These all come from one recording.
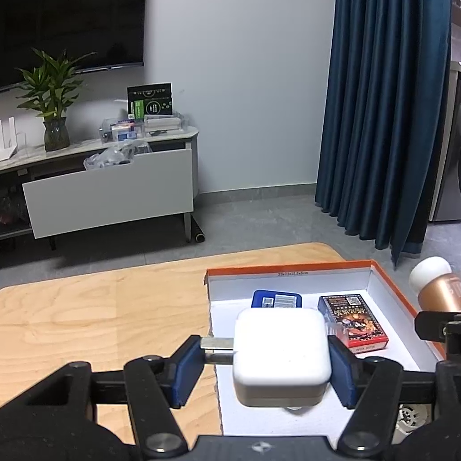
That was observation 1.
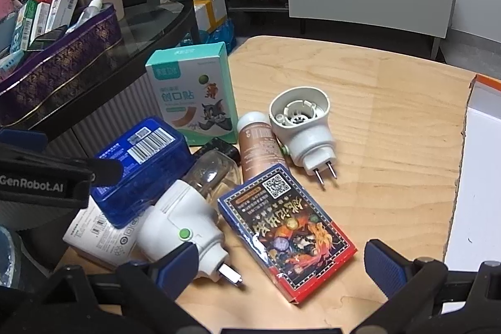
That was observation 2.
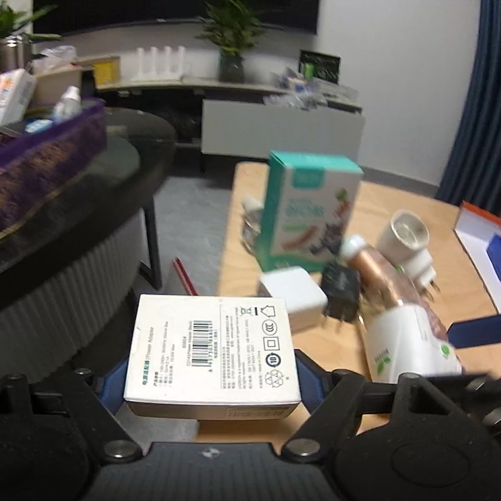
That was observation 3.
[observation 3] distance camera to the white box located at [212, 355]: 13.0 centimetres
